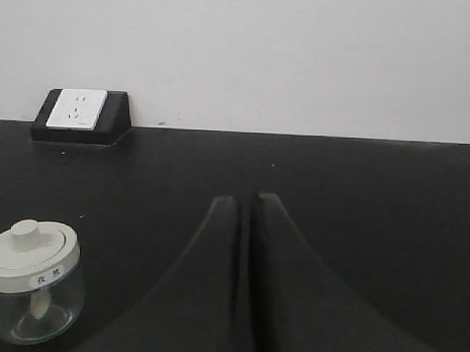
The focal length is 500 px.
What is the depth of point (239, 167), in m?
0.77
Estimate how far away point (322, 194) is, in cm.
68.9
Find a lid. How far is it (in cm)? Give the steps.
Position in the image: (34, 254)
Edges: (20, 220), (35, 289)
Apparent size = √((35 - 20)² + (289 - 220)²) = 71 px
Real size ≈ 6.2 cm
Depth = focal length × real size / apparent size = 500 × 6.2 / 71 = 43.7 cm
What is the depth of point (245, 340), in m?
0.45
